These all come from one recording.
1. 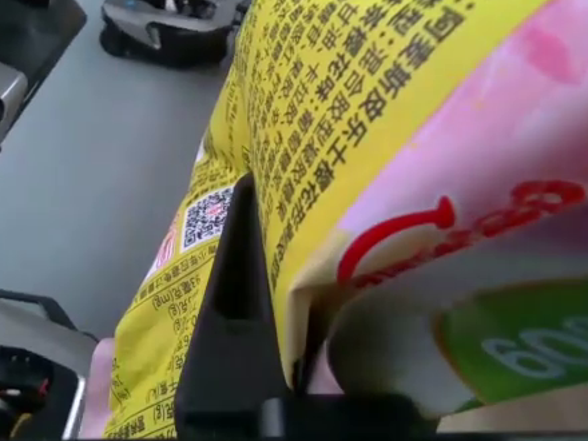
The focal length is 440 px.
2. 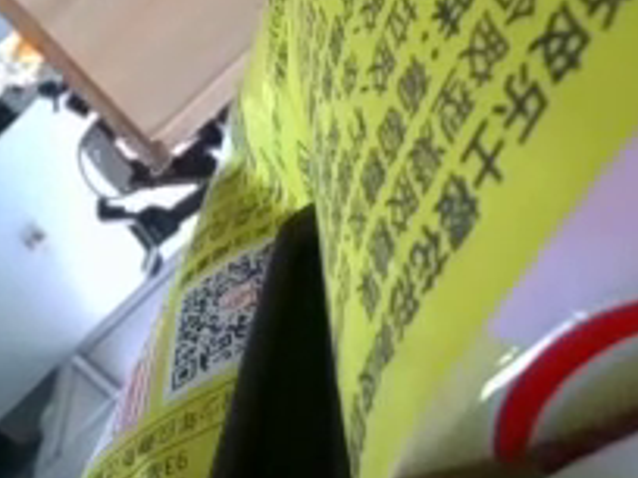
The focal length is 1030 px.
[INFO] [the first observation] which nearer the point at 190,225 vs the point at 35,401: the point at 190,225
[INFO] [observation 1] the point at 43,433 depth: 71.7 centimetres
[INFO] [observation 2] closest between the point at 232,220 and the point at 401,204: the point at 401,204
